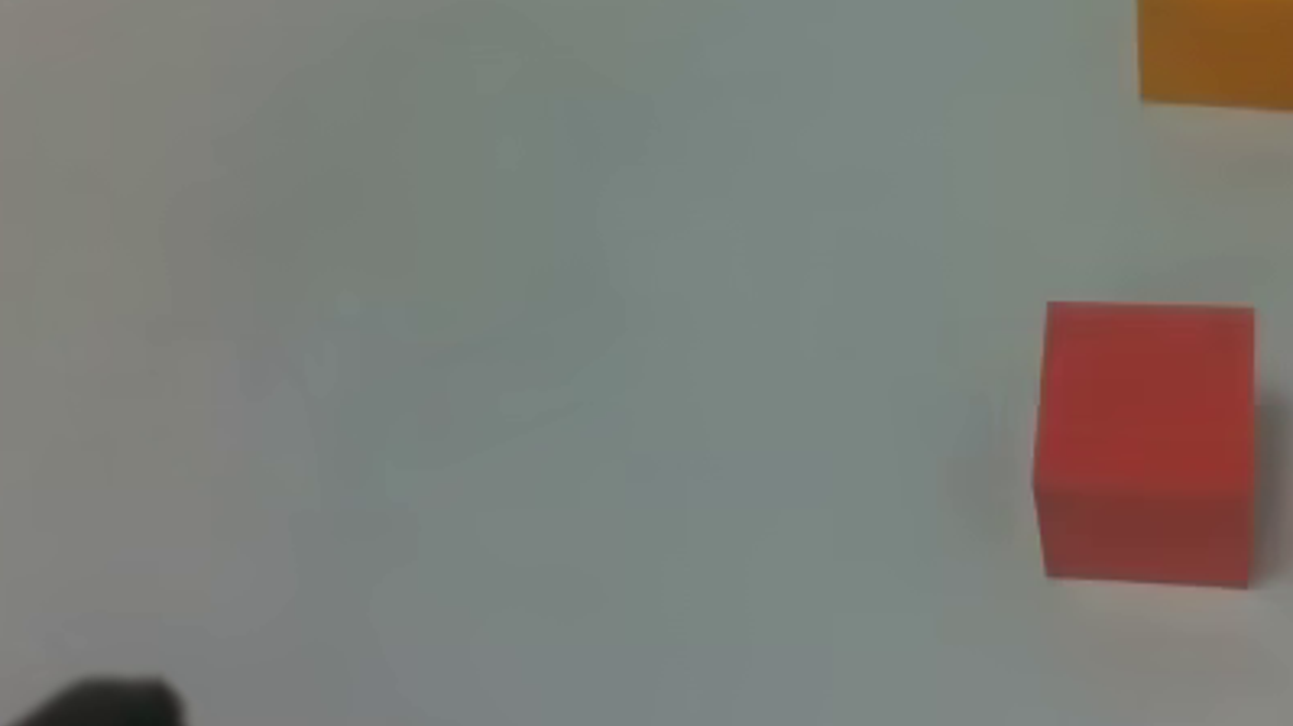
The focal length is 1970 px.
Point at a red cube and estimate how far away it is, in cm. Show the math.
Location: (1148, 439)
Edge pixels: (1142, 581), (1152, 305)
Size in pixels = √((1152 - 1142)² + (581 - 305)²) = 276 px
Physical size ≈ 5.4 cm
Depth = focal length × physical size / size in pixels = 1970 × 5.4 / 276 = 38.5 cm
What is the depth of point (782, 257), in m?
0.451
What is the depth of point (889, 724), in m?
0.378
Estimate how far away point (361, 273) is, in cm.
46.4
